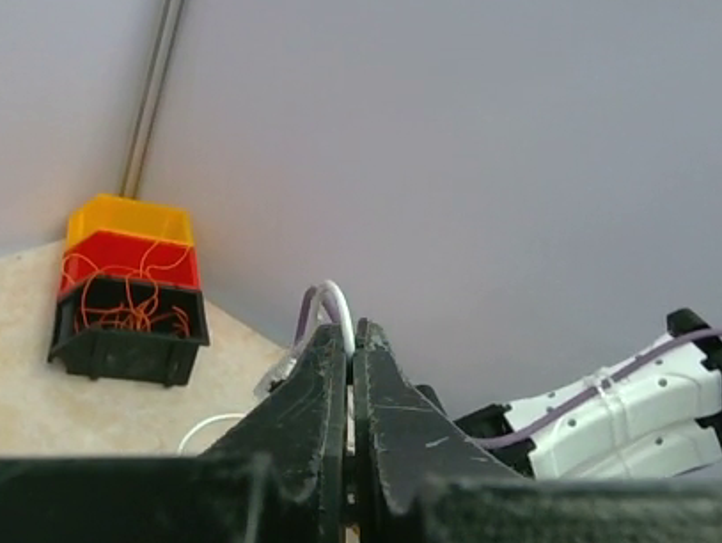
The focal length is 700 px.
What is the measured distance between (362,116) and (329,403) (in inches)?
34.85

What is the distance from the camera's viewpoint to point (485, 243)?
0.925m

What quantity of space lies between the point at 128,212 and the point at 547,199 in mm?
646

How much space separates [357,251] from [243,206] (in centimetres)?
20.5

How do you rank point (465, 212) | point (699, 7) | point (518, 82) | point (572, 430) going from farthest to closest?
point (465, 212)
point (518, 82)
point (699, 7)
point (572, 430)

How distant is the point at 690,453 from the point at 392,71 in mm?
576

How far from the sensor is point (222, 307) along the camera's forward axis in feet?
3.789

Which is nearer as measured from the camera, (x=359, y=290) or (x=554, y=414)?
(x=554, y=414)

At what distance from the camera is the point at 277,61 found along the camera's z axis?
0.988 metres

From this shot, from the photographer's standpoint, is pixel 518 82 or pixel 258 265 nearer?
pixel 518 82

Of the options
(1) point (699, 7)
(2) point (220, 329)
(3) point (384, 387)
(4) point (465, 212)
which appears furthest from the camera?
(2) point (220, 329)

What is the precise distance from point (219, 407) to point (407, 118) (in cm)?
44.9

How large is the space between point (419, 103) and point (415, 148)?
0.059 metres

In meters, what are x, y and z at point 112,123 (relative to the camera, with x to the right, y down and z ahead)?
(-0.388, -0.232, 1.067)

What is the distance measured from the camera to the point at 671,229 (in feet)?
2.685

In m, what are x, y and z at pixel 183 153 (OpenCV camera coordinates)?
(-0.287, -0.191, 1.110)

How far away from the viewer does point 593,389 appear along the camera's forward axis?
596mm

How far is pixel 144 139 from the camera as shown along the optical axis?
112.5cm

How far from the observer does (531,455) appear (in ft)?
1.873

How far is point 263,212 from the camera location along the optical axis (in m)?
1.072

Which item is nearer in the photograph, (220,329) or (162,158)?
(220,329)

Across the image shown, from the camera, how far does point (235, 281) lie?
1133mm

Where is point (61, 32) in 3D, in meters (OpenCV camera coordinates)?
(-0.397, -0.316, 0.895)
